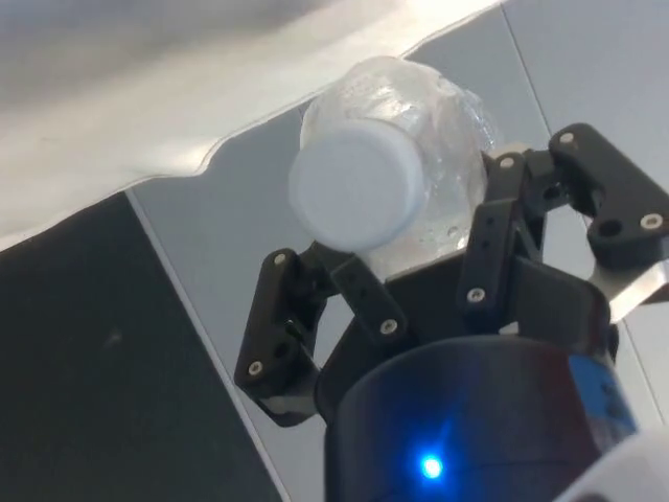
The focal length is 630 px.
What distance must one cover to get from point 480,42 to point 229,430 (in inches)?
34.08

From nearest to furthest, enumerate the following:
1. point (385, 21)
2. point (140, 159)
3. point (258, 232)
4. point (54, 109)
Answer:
point (54, 109) → point (385, 21) → point (140, 159) → point (258, 232)

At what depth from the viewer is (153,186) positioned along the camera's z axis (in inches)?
47.87

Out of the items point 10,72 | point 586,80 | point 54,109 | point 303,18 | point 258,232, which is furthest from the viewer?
point 258,232

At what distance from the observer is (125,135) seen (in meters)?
0.336

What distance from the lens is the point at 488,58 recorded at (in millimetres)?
1040

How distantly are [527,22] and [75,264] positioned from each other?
0.824 metres

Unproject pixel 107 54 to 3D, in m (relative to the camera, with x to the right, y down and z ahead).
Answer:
(-0.066, -0.060, 0.186)

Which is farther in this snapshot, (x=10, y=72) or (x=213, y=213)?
(x=213, y=213)

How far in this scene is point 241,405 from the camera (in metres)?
1.340

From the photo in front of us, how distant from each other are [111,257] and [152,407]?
0.272 meters

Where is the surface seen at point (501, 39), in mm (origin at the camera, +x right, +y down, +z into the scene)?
(264, -358, 1028)

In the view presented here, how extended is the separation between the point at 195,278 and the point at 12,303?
1.263ft

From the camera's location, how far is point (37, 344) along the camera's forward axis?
941 mm

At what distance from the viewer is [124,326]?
1.111 m

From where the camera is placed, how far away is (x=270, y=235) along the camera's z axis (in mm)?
1211

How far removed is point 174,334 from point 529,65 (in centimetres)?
79.0

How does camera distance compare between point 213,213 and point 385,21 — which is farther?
point 213,213

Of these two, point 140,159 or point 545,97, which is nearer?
point 140,159

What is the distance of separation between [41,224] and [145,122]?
1.125 feet

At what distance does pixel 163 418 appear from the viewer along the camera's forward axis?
1141 mm

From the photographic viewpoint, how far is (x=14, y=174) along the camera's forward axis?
30.6 centimetres

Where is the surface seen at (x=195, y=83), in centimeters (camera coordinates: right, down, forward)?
(-6.2, -7.9, 28.3)
